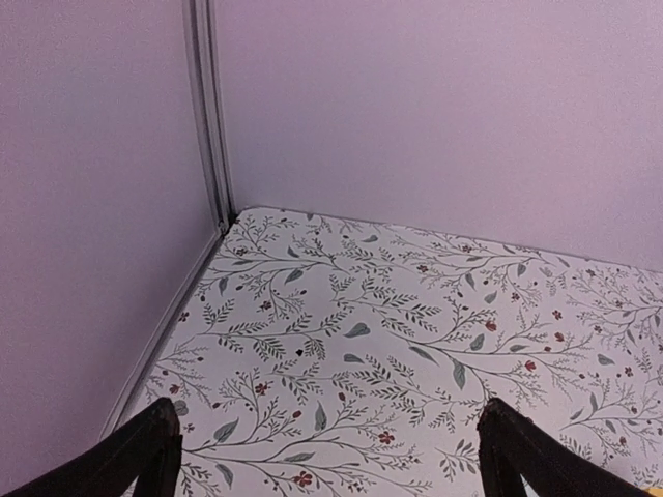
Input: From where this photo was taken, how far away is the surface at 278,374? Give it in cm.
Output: It's 36.2cm away.
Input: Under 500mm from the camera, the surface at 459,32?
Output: yes
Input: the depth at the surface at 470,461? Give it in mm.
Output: 287mm from the camera.
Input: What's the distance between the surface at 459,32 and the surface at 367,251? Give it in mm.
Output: Roughly 324mm.
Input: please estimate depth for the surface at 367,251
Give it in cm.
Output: It's about 51.3cm away.
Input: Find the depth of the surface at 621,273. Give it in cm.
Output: Roughly 48.7cm from the viewpoint.
